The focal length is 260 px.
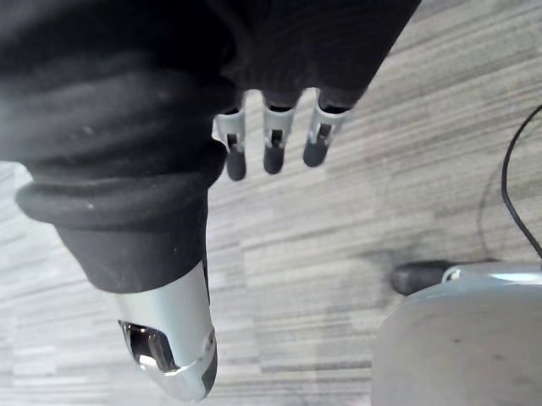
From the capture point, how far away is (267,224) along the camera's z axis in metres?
0.66

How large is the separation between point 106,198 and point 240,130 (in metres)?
0.10

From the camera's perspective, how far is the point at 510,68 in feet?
1.67

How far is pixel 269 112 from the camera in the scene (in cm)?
12.4

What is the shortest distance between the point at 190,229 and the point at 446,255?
0.59 metres

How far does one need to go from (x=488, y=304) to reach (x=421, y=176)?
42.3 cm

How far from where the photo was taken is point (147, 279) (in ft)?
0.20

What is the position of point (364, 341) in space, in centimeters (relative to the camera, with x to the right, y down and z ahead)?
(21.2, 27.4, 54.4)

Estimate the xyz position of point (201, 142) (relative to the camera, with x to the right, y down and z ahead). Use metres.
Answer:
(-0.014, -0.016, 0.058)

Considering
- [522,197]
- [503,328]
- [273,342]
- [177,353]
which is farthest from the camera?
[273,342]

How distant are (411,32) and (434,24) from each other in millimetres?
48

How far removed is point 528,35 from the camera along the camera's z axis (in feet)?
1.65

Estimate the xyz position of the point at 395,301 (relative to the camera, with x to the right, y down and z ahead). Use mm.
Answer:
(270, 185, 532)

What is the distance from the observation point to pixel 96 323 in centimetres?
84.6

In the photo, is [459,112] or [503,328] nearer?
[503,328]

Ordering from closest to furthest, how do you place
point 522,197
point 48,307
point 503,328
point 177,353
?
1. point 177,353
2. point 503,328
3. point 522,197
4. point 48,307

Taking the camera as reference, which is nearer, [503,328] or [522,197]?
[503,328]

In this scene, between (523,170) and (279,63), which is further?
(523,170)

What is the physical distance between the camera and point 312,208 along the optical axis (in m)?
0.62

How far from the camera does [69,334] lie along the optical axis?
89.0 centimetres

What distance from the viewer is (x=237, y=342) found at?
2.128ft

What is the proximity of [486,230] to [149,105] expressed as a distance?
0.63 m

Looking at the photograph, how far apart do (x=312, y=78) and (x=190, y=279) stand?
0.243 ft
